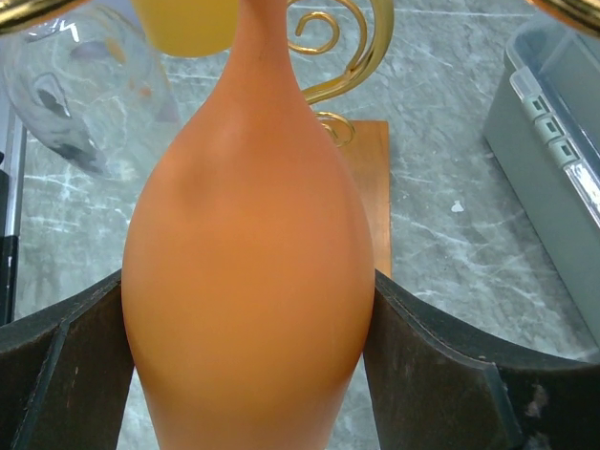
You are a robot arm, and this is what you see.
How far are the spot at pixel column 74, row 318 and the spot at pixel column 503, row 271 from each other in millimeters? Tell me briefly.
Estimated: 365 millimeters.
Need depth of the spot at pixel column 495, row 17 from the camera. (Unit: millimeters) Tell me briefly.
Around 498 millimeters.
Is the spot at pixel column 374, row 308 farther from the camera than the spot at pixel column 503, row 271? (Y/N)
N.
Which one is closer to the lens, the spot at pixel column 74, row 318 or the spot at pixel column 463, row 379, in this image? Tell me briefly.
The spot at pixel column 463, row 379 is closest.
